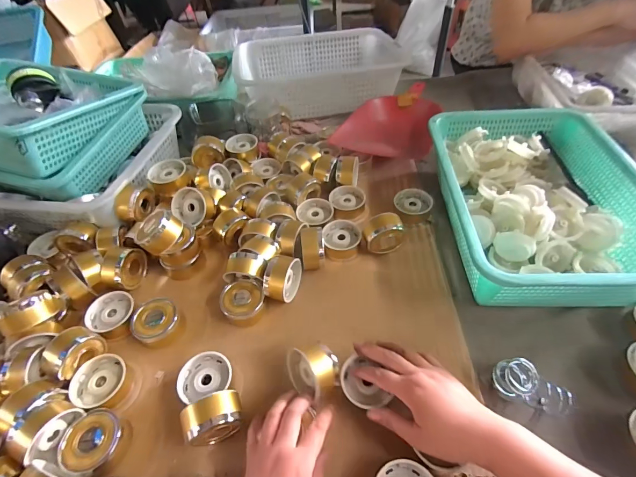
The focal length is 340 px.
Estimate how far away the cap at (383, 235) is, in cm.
57.5
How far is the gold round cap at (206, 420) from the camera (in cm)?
40.3
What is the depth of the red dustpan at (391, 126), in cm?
77.4
